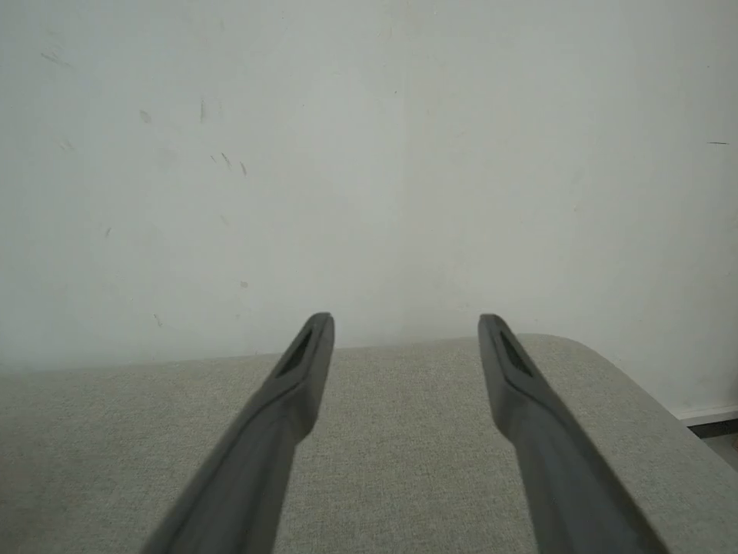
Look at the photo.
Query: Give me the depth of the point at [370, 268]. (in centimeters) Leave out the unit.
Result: 54.7
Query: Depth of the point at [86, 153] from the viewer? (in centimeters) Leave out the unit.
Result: 47.2
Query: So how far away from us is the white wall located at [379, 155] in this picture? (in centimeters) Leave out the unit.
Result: 48.5
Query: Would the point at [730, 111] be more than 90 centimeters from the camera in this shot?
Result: Nope.
